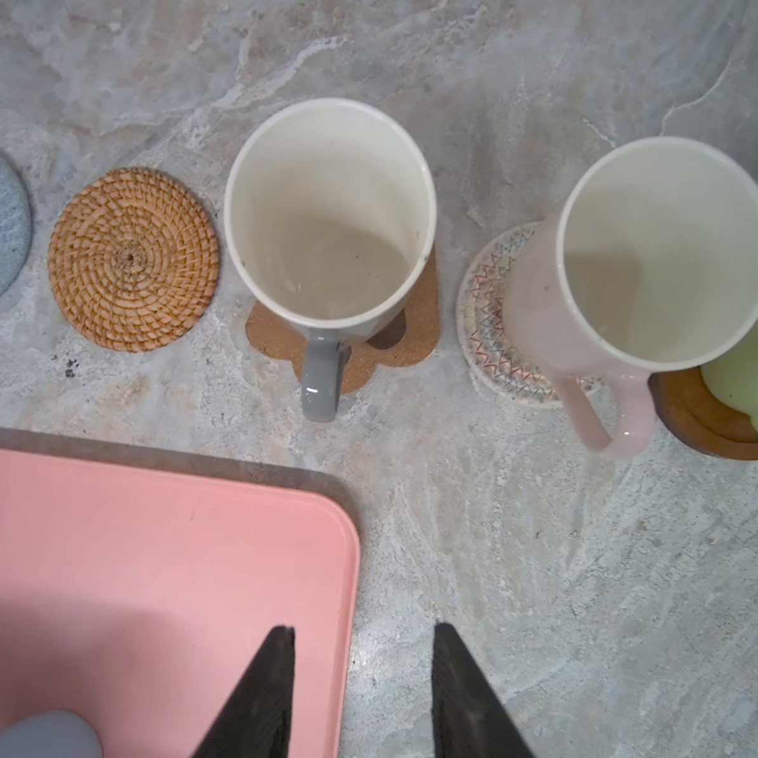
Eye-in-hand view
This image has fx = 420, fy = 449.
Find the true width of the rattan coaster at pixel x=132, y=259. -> 10.8 cm.
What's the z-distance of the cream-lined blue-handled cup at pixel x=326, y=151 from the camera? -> 17.9 cm.
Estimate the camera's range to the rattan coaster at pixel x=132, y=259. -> 27.4 cm.
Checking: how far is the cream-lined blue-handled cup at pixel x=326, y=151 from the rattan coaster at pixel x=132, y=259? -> 16.3 cm.
